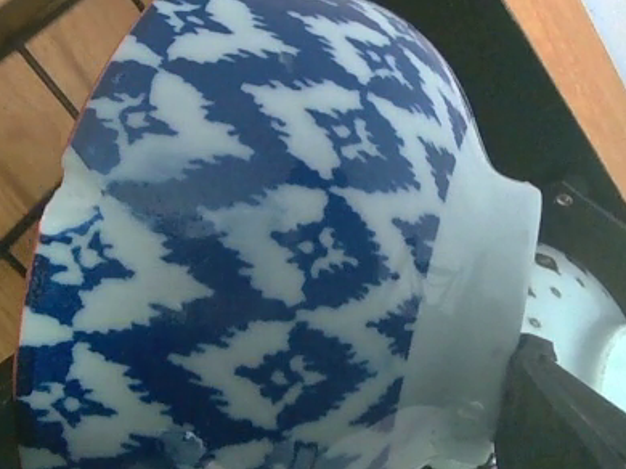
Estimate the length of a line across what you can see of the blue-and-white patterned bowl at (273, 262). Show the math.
Real size ≈ 6.6 cm
Edge pixels: (41, 222), (520, 323)
Size in the image = sqrt((520 - 41)^2 + (323 - 222)^2) = 490 px
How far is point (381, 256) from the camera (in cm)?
7.9
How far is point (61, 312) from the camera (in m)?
0.075
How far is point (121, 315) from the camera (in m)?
0.075
